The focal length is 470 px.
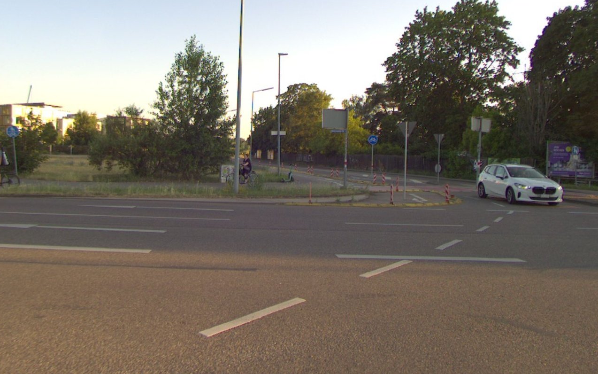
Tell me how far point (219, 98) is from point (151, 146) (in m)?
4.48

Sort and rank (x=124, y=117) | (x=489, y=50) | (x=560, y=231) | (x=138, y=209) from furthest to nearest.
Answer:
(x=489, y=50), (x=124, y=117), (x=138, y=209), (x=560, y=231)

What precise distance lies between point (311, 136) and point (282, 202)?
62781 millimetres

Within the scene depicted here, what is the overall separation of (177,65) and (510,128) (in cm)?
3165

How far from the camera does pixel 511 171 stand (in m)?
20.6

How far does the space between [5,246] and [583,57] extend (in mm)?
50222

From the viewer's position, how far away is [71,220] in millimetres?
10103

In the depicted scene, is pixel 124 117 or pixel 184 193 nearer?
pixel 184 193

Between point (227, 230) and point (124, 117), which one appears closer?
point (227, 230)

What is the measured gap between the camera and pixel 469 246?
888 cm

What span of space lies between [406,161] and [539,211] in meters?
39.4

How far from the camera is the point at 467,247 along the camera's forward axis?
8.77 metres

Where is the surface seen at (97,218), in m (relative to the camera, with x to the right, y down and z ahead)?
(-4.81, 0.73, 10.67)

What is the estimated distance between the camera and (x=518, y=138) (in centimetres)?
4106

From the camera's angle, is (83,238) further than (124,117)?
No

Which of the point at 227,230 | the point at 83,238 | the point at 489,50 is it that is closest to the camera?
the point at 83,238

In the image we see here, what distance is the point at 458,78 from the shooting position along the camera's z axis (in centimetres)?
5473

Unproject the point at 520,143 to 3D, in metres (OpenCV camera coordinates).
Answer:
(19.32, -3.82, 44.10)

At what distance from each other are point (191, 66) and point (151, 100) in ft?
9.63

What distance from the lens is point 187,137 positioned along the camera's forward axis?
2601 centimetres

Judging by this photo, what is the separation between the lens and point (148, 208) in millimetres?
12824

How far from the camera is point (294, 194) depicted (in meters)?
18.7

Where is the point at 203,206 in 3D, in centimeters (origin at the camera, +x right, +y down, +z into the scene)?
(-287, 58, 1375)
